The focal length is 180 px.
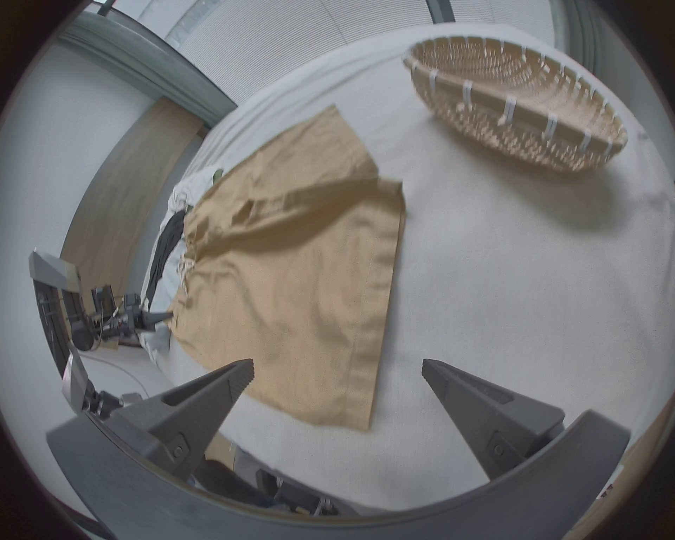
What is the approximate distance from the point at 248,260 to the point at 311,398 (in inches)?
7.96

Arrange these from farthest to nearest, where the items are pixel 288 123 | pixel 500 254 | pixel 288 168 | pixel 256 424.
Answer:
pixel 288 123, pixel 288 168, pixel 256 424, pixel 500 254

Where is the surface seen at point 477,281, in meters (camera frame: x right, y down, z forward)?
(0.109, 0.008, 0.120)

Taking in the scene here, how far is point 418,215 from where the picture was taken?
0.510ft

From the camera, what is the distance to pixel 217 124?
35.22 inches

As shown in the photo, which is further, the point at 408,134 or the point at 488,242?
the point at 408,134

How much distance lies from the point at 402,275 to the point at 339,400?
12.5 cm

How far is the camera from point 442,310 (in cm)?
12.8

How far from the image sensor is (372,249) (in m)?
0.162

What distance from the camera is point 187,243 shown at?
0.348 metres

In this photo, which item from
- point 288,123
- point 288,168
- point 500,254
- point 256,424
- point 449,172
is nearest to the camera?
point 500,254

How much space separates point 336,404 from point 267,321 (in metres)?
0.123

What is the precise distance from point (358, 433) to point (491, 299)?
15.7 cm

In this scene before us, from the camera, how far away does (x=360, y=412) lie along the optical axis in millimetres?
128

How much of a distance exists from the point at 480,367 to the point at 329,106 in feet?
1.525

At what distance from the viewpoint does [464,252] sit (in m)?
0.129

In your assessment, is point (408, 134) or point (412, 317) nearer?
point (412, 317)

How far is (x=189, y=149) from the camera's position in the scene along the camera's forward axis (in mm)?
879

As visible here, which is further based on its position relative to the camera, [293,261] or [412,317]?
[293,261]

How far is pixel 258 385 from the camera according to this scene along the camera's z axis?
19.0cm

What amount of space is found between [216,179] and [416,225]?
568 millimetres

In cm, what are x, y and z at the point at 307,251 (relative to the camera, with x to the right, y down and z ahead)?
(-3.3, -2.1, 20.5)

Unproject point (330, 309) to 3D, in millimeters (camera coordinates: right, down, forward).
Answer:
(-6, 36, 166)
